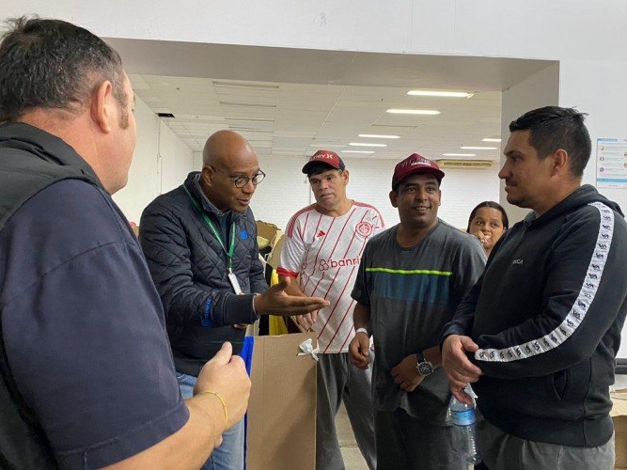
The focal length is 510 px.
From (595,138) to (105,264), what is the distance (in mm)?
3055

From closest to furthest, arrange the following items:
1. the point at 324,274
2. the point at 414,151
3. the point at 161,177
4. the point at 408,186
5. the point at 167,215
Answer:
the point at 167,215, the point at 408,186, the point at 324,274, the point at 161,177, the point at 414,151

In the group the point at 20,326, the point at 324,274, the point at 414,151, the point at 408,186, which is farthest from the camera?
the point at 414,151

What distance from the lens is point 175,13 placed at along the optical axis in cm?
280

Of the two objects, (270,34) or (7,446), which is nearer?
(7,446)

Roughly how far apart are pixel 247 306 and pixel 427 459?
892 millimetres

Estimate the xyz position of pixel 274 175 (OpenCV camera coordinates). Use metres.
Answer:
(-1.19, -1.80, 15.41)

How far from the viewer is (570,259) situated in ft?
4.22

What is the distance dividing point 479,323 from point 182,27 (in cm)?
225

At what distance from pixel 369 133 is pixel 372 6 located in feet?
25.7

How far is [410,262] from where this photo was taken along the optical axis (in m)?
1.91

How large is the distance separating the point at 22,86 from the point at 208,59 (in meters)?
2.54

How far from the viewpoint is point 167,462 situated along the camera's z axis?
0.61 meters

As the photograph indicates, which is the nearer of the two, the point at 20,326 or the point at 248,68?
the point at 20,326

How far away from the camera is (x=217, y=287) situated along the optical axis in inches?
67.7

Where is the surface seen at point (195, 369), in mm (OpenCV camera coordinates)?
(-379, 436, 1658)

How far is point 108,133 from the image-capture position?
76 centimetres

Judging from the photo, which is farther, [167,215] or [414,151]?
[414,151]

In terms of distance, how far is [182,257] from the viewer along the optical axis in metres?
1.61

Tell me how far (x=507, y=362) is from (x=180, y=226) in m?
1.05

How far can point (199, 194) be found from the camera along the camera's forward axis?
5.66ft

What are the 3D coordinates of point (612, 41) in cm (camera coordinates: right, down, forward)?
(175, -113, 295)

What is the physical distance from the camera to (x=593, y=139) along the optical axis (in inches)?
115
